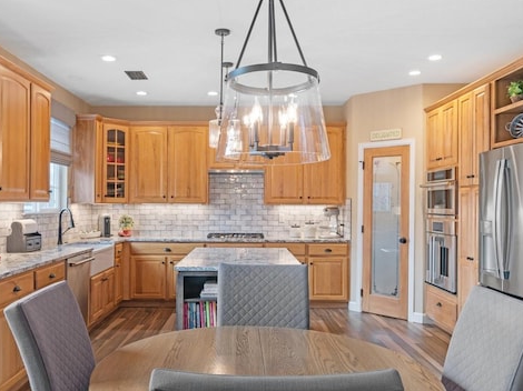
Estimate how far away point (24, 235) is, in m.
3.71
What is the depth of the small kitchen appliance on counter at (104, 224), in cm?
571.1
